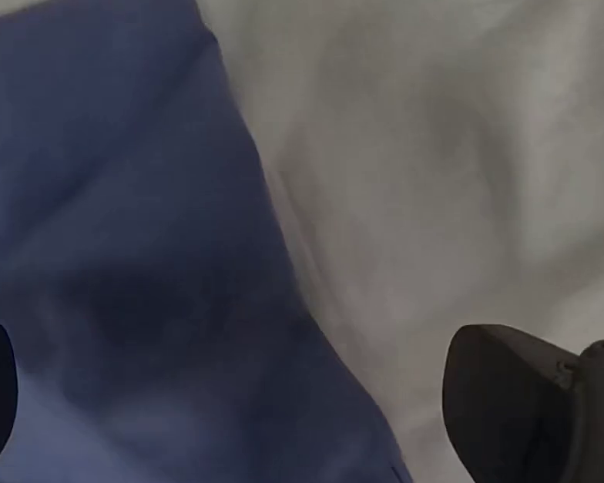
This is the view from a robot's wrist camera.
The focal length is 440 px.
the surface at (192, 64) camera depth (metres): 0.126
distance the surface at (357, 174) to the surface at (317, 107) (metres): 0.024
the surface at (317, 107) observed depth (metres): 0.129
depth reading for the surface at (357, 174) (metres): 0.128
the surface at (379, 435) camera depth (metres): 0.122
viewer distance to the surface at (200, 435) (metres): 0.118
